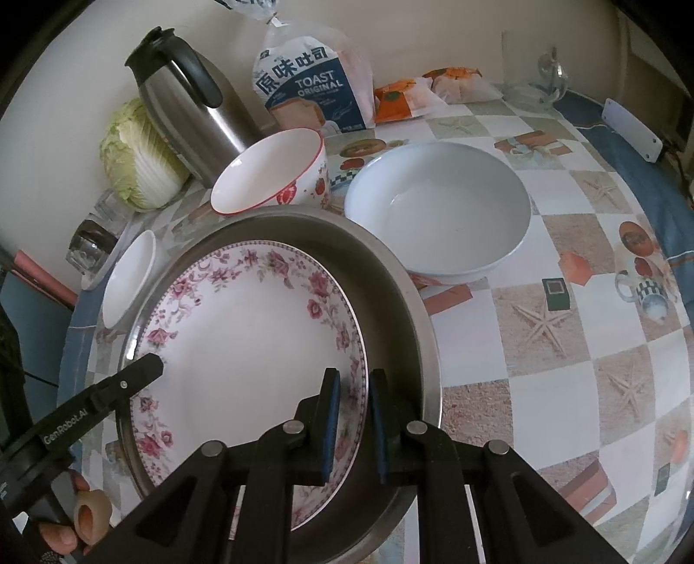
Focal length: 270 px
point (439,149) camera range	161 mm
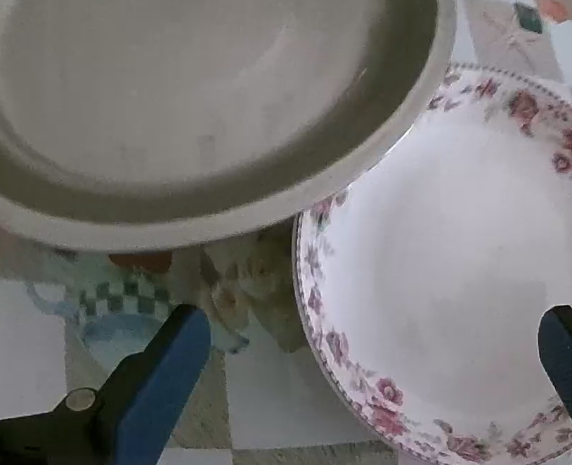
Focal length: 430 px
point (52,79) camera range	156 mm
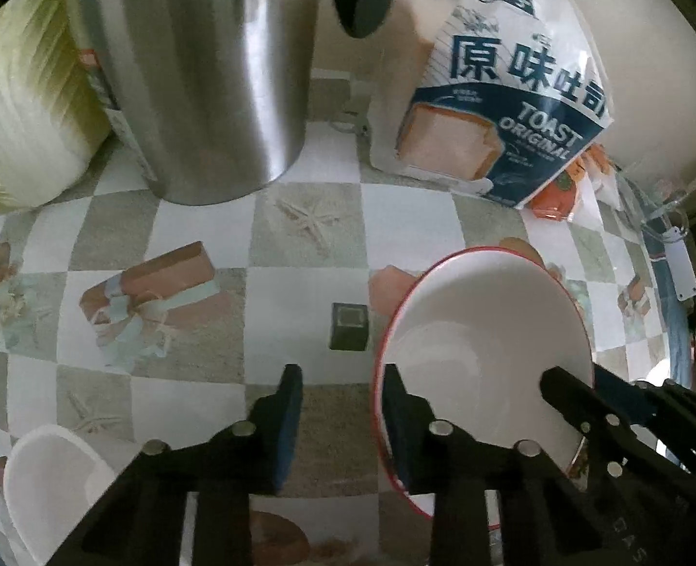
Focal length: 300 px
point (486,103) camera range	118 mm
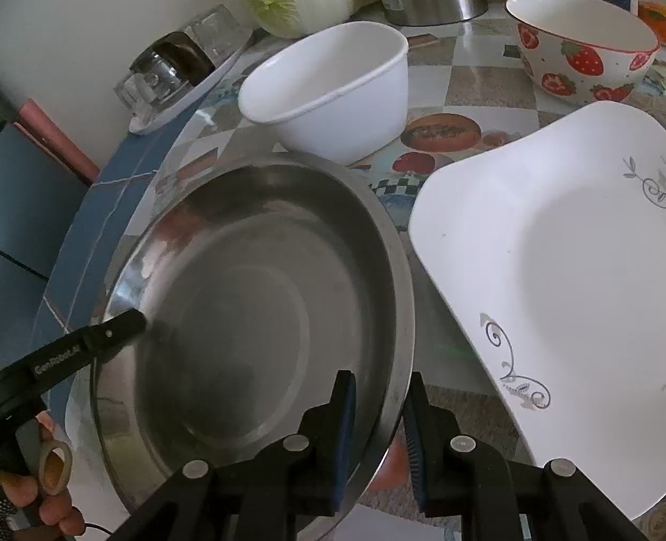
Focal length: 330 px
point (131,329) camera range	204 mm
